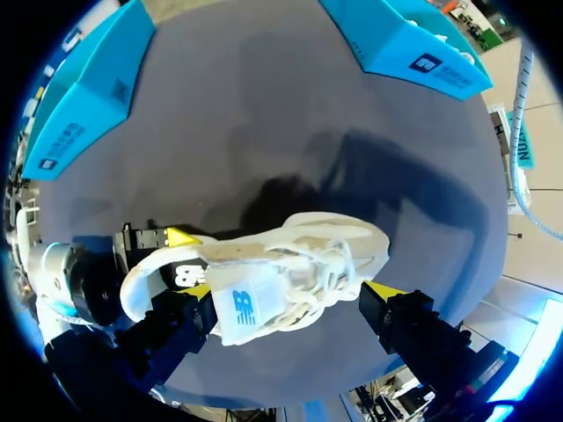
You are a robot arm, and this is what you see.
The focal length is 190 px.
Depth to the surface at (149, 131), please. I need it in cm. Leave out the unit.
19
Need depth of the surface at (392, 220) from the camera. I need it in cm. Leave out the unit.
25
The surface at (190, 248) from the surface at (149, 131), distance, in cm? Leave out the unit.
21
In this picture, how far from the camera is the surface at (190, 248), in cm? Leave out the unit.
14
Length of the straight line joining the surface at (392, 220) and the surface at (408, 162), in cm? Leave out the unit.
10
